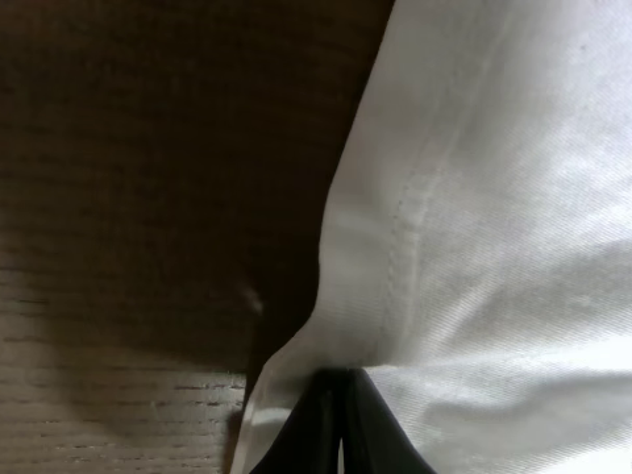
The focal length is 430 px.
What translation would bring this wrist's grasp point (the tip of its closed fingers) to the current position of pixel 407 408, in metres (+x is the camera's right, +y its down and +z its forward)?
(0.018, 0.008, 0.008)

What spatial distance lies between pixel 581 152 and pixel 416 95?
1.45 inches

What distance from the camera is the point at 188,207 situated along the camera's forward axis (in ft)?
0.245

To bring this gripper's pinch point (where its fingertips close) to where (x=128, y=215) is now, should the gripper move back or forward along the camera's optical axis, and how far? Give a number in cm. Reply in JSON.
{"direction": "back", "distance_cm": 2.2}

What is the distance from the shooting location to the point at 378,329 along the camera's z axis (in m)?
0.090

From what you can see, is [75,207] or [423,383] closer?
[75,207]

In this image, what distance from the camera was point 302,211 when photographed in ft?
0.258

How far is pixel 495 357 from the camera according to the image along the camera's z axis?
0.100 metres

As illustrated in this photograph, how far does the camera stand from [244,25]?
0.065m

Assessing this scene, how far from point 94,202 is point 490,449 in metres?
0.114

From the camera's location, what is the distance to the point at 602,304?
9.8cm

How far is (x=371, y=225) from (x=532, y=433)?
81 mm

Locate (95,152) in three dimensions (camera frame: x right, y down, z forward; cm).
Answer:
(-3.4, -1.3, 6.9)

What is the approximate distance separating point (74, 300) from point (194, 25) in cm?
5.1

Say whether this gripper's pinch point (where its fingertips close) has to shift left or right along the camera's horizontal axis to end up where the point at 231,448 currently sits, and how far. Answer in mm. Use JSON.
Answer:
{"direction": "left", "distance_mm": 23}

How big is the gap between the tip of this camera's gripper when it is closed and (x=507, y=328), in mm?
42

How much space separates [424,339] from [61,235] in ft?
0.239

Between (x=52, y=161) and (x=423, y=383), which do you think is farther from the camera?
(x=423, y=383)

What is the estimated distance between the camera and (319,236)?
0.267 feet

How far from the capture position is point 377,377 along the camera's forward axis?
0.316 feet

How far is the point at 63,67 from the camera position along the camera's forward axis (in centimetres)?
6.3

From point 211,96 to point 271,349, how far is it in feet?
0.166

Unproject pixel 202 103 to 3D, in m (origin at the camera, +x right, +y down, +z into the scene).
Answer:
(-0.018, -0.021, 0.069)

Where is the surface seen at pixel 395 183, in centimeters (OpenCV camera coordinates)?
(1.5, -1.0, 8.0)
